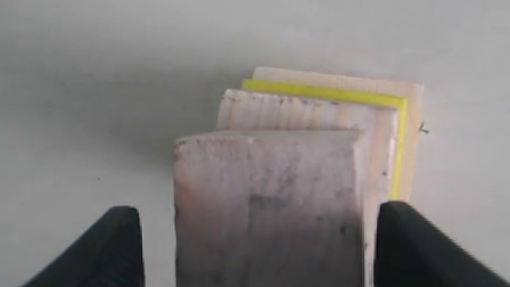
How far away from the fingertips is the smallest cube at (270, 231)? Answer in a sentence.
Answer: The gap between the jaw tips and the smallest cube at (270, 231) is about 0.4 cm.
